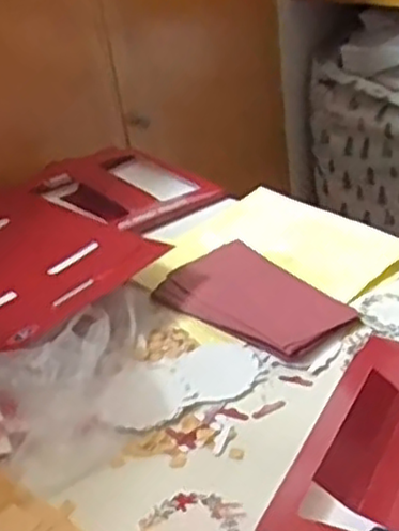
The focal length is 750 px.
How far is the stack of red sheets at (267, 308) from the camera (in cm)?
69.4
